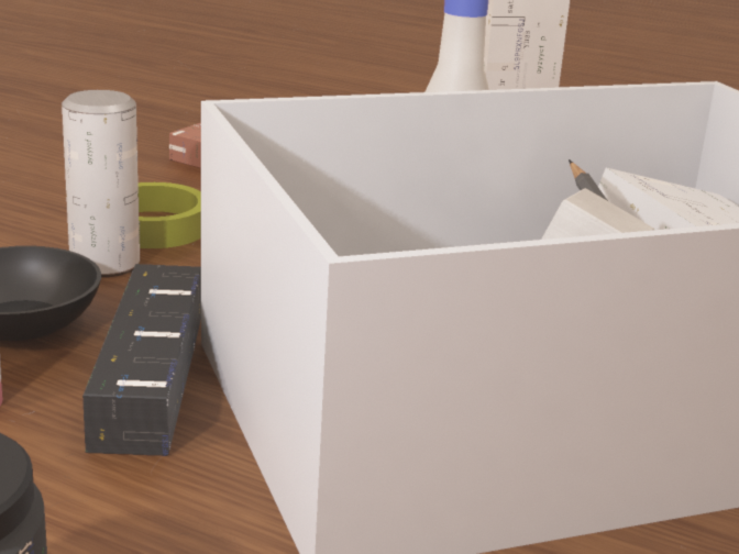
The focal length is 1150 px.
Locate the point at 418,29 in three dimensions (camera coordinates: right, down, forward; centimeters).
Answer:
(7.6, -38.3, 178.1)

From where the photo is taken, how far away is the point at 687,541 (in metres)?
0.612

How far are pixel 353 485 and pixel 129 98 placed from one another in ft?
1.349

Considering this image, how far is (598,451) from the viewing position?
591 millimetres

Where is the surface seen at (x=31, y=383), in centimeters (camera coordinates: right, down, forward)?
(-21.3, 6.7, 72.2)

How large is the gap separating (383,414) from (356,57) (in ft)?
3.638

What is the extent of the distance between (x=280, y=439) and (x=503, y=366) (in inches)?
5.03

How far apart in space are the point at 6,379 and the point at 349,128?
27.2 cm

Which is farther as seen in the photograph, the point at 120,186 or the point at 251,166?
the point at 120,186

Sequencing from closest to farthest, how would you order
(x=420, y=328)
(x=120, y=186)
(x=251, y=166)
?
1. (x=420, y=328)
2. (x=251, y=166)
3. (x=120, y=186)

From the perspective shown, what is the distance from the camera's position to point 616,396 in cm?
58.0

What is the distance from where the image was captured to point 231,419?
2.286 feet

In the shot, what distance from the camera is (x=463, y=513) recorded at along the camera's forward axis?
0.578 m

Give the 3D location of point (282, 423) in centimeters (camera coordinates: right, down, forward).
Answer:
(-4.5, 7.6, 59.4)

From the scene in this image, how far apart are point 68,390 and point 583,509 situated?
32.4cm

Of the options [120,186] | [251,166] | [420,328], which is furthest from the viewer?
[120,186]

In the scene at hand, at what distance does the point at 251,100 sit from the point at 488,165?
0.177 meters

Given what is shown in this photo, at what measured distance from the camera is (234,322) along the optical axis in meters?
0.679

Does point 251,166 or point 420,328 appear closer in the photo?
point 420,328

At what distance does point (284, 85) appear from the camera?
4.678ft

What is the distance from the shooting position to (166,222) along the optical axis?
92.5cm

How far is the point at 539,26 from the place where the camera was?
106.3 cm
